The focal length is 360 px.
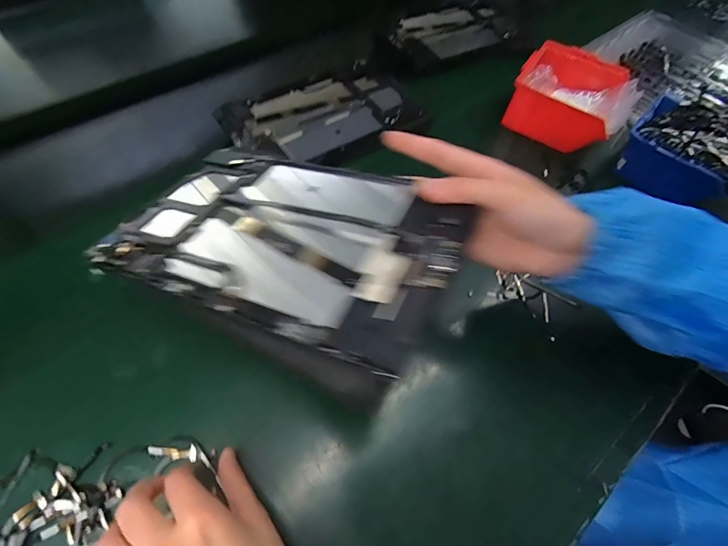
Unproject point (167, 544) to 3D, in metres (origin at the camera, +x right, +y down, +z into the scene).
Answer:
(-0.107, 0.148, 0.194)

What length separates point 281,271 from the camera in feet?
0.733

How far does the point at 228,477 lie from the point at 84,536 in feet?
0.353

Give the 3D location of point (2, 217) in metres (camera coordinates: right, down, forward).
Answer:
(-0.754, -0.116, 0.742)

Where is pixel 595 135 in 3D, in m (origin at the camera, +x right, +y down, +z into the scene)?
(0.285, -0.170, 0.437)

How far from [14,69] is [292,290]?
0.830 m

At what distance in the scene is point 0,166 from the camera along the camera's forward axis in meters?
0.717

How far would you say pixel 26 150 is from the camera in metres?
0.738

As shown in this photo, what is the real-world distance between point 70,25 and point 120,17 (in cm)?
8.8

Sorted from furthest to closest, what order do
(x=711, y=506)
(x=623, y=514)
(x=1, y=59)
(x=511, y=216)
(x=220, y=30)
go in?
(x=220, y=30)
(x=1, y=59)
(x=623, y=514)
(x=711, y=506)
(x=511, y=216)

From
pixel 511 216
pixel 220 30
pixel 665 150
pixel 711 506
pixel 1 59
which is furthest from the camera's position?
pixel 220 30

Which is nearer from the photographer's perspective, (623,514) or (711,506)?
(711,506)

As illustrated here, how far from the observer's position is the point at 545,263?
0.244 metres

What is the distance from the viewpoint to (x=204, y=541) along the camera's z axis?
0.643ft

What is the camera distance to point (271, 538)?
22.5 cm

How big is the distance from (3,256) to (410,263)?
95.9 centimetres

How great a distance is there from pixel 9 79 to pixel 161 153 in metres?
0.292

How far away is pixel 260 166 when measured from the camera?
1.002 ft

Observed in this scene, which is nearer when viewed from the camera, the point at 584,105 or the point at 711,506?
the point at 711,506

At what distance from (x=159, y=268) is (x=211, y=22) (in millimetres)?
1204

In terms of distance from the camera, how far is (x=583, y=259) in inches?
9.15

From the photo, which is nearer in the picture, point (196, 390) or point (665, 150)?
point (196, 390)

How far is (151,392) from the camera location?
0.304 metres
